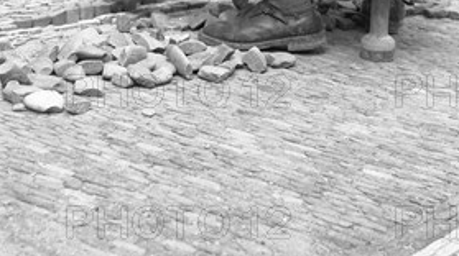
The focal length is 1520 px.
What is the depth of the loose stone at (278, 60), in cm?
566.4
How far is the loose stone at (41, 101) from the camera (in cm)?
486.7
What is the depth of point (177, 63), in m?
5.38
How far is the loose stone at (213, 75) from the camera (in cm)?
534.4
